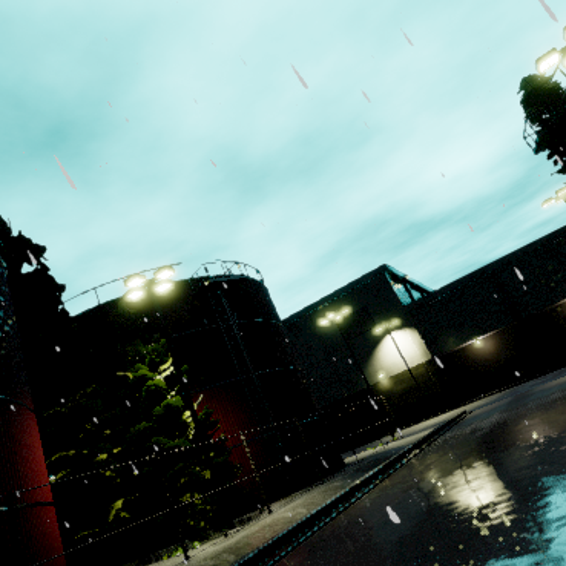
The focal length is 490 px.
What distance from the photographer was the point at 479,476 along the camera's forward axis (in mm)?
11035

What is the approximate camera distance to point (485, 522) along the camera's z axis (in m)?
7.36

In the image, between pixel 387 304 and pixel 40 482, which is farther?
pixel 387 304

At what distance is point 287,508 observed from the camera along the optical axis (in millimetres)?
18619

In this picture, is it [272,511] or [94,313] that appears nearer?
[272,511]

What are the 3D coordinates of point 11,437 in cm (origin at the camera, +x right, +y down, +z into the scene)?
(-801, 454, 1359)

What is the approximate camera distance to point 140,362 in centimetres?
2132

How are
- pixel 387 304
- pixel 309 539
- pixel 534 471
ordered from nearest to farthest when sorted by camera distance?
pixel 534 471, pixel 309 539, pixel 387 304

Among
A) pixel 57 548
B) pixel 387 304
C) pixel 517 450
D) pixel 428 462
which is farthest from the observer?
pixel 387 304

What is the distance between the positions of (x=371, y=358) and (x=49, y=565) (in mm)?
45237

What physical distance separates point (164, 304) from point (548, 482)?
20959 millimetres

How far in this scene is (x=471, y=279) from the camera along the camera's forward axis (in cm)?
5166

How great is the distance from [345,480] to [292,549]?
11.6 meters

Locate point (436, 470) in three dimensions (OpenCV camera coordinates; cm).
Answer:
(401, 506, 1448)

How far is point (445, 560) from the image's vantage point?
632 centimetres

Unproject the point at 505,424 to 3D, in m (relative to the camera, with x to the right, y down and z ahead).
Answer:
(7.85, 5.08, 19.67)

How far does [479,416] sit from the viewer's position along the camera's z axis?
1166 inches

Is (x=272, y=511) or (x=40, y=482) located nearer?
(x=40, y=482)

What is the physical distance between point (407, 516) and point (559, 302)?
154ft

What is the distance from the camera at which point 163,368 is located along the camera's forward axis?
22.1 meters

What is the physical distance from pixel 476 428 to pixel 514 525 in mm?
16925

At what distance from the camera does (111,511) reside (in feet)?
59.2

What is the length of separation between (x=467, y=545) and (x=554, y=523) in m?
1.02
